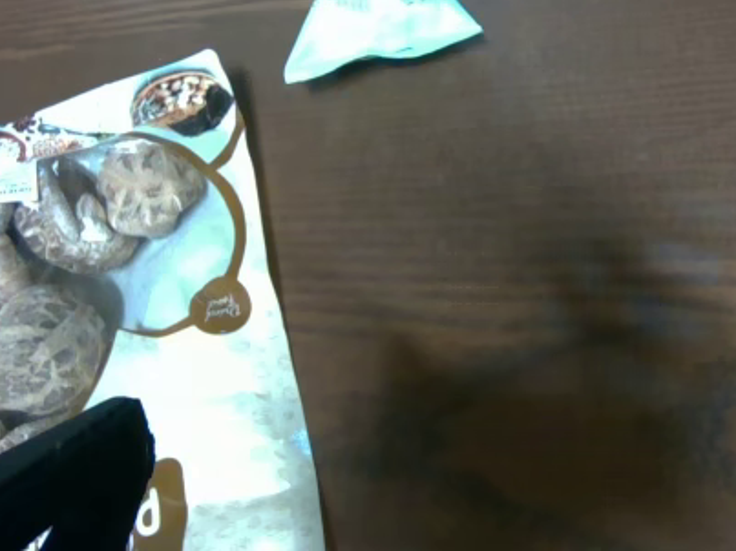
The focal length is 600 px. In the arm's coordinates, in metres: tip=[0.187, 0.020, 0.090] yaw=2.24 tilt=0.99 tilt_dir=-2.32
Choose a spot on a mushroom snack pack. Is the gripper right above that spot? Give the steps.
Mushroom snack pack: at (70, 214)
Going straight down, the gripper lands at: (497, 494)
Error right in the picture ≈ -0.156 m
Error up in the picture ≈ 0.095 m
Picture right, in the arm's axes = (cos(yaw), sin(yaw)) = (cos(2.24), sin(2.24)) = (-0.620, 0.784)
Picture up, in the arm's axes = (-sin(yaw), cos(yaw)) = (-0.784, -0.620)
Move = error right · picture right + error up · picture up = -0.156 · (-0.620, 0.784) + 0.095 · (-0.784, -0.620) = (0.022, -0.181) m
Target = tip + move = (0.187, 0.020) + (0.022, -0.181) = (0.209, -0.161) m
Length of the move = √(0.022² + (-0.181)²) = 0.182 m
Lined up (within 0.02 m)? 0.182 ≥ 0.02, so no
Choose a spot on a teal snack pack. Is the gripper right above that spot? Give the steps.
Teal snack pack: at (386, 13)
Going straight down, the gripper lands at: (497, 494)
Error right in the picture ≈ -0.036 m
Error up in the picture ≈ 0.187 m
Picture right, in the arm's axes = (cos(yaw), sin(yaw)) = (cos(2.24), sin(2.24)) = (-0.620, 0.784)
Picture up, in the arm's axes = (-sin(yaw), cos(yaw)) = (-0.784, -0.620)
Move = error right · picture right + error up · picture up = -0.036 · (-0.620, 0.784) + 0.187 · (-0.784, -0.620) = (-0.124, -0.144) m
Target = tip + move = (0.187, 0.020) + (-0.124, -0.144) = (0.063, -0.124) m
Length of the move = √((-0.124)² + (-0.144)²) = 0.190 m
Lined up (within 0.02 m)? 0.190 ≥ 0.02, so no
